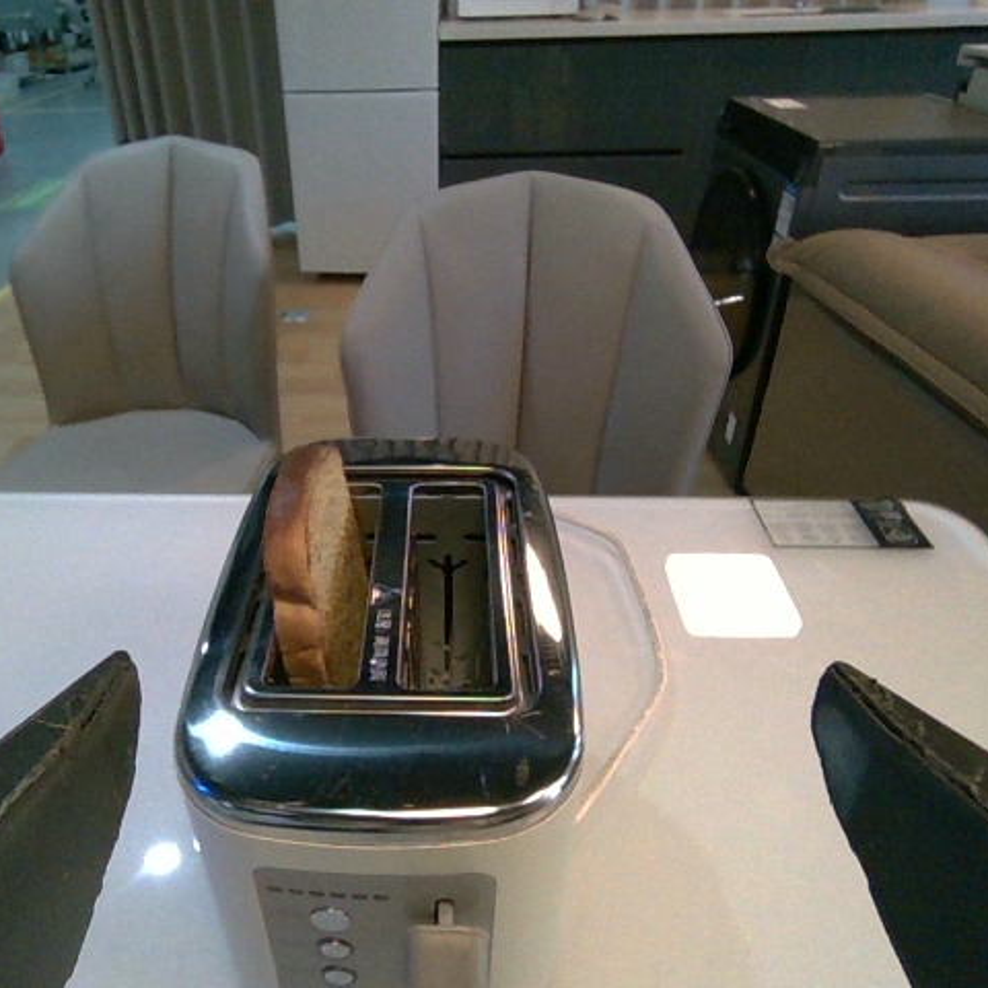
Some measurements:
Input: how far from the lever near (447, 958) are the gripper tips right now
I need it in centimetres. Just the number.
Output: 25
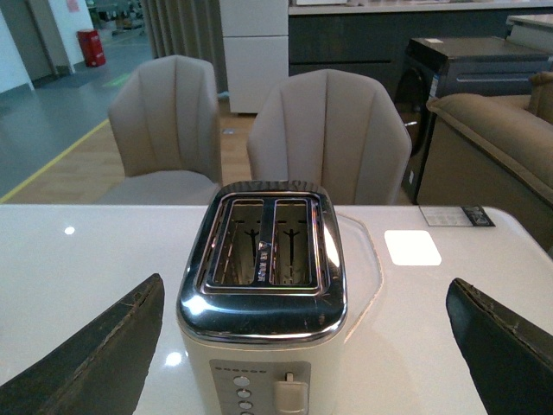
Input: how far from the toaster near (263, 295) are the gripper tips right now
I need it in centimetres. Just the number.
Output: 20
